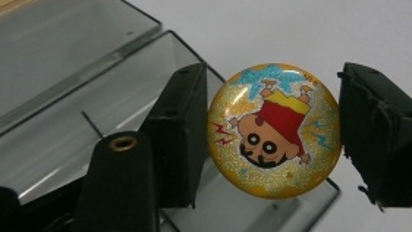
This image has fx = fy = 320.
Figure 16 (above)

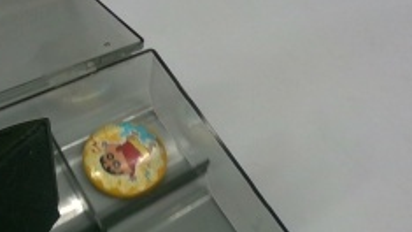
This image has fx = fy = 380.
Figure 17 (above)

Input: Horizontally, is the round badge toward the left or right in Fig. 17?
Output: left
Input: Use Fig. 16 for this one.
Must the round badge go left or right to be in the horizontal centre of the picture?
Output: left
